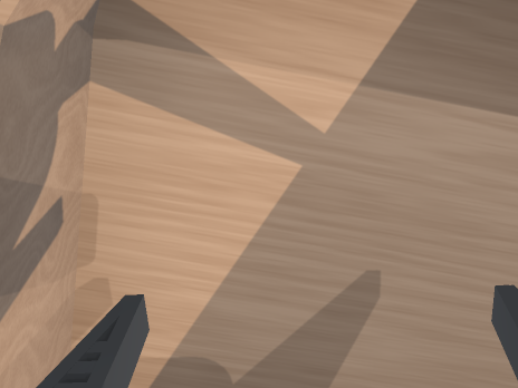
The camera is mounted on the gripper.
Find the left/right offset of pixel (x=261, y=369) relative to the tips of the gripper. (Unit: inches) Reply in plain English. Centering the tool tip on pixel (x=261, y=369) calls for a sideways translation of 0.8 in left.
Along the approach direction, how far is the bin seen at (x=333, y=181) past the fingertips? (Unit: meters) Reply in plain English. Measured along the approach axis, the fingertips are short of the bin seen at (x=333, y=181) by 0.048 m.
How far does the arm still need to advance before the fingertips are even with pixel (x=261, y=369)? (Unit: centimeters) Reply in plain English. The along-axis distance from the fingertips to pixel (x=261, y=369) works out to 4.8 cm.
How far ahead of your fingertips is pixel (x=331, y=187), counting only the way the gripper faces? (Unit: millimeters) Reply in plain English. The approach depth from the fingertips to pixel (x=331, y=187) is about 48 mm.
